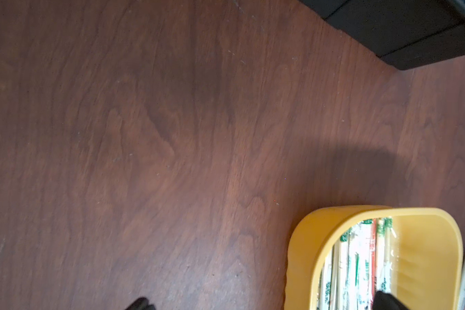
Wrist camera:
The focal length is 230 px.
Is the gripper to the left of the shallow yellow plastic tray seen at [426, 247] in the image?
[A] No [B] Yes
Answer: B
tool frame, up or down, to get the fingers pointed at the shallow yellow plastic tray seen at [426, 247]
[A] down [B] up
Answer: A
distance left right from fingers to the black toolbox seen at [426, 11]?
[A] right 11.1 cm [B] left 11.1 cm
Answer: A
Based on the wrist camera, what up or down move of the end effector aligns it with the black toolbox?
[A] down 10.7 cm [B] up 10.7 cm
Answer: B
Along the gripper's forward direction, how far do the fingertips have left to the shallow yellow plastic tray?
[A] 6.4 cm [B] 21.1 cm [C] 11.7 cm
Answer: C
